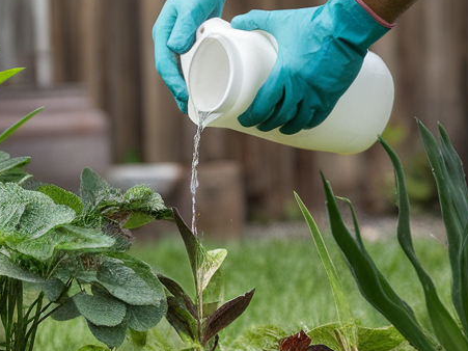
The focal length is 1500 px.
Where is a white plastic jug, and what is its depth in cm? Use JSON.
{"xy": [251, 66], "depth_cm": 164.0}
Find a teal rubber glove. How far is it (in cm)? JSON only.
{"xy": [190, 8], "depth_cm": 179.6}
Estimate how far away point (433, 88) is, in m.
4.48
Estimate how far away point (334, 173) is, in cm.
449.5
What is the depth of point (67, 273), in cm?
152.6
